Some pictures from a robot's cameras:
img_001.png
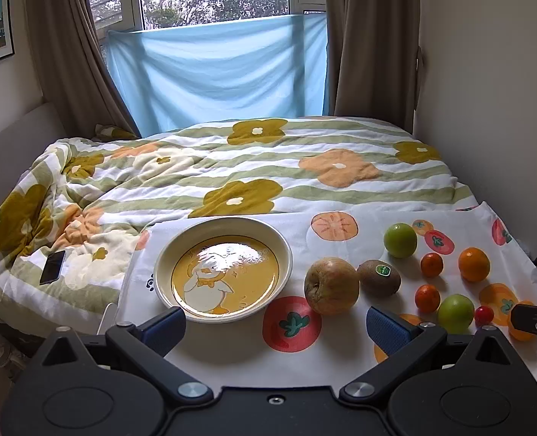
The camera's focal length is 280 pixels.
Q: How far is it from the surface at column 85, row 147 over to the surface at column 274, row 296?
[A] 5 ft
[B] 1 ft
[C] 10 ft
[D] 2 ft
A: [A]
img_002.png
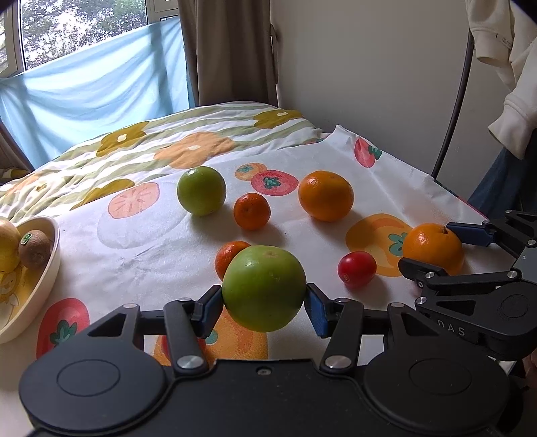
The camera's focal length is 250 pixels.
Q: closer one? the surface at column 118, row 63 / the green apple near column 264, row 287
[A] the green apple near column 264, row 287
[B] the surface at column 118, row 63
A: [A]
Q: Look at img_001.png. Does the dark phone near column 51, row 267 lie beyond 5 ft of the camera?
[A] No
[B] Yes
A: [A]
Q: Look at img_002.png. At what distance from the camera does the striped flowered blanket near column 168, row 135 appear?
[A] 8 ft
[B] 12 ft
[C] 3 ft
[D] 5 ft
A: [C]
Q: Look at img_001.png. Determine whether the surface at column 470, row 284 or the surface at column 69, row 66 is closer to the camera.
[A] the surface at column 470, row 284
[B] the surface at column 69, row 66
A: [A]
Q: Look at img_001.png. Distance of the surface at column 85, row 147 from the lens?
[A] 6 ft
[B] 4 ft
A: [B]
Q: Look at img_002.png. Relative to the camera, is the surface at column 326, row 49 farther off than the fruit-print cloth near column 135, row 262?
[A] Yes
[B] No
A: [A]
